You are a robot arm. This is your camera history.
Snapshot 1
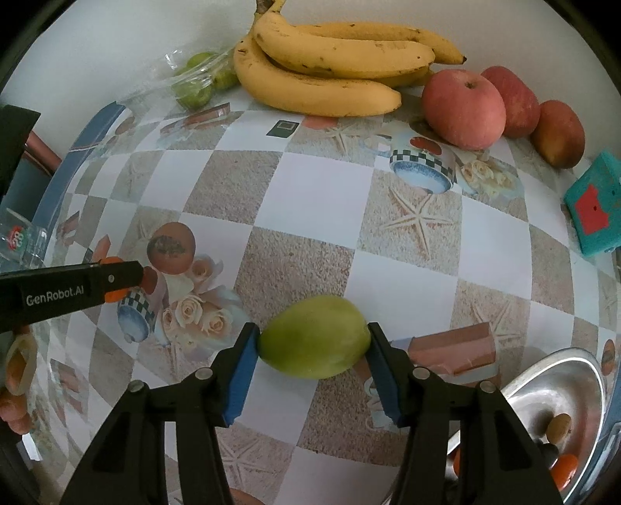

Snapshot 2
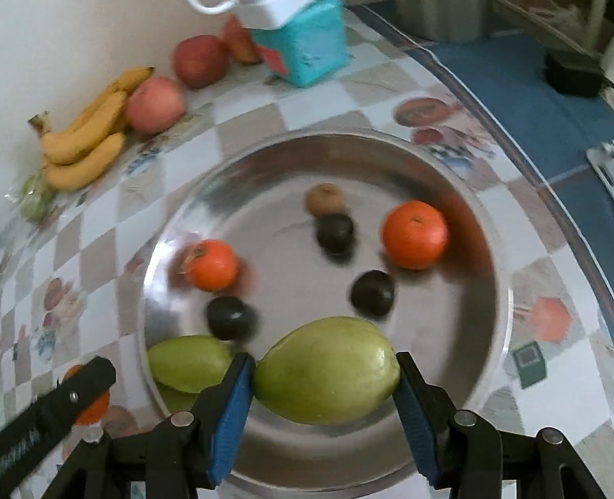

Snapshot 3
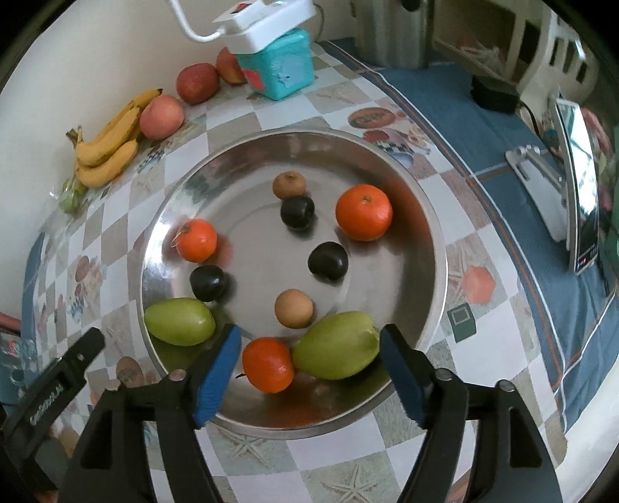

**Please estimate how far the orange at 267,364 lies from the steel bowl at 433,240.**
125 millimetres

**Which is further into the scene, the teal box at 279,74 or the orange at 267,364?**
the teal box

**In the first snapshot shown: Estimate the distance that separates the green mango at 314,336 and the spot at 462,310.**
92 millimetres

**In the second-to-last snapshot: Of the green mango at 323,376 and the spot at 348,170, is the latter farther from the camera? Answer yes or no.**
yes

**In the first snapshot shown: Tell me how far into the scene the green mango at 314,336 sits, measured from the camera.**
100 millimetres

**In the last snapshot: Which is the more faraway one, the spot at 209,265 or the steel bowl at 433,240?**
the spot at 209,265

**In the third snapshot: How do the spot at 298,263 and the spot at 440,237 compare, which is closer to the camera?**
the spot at 440,237

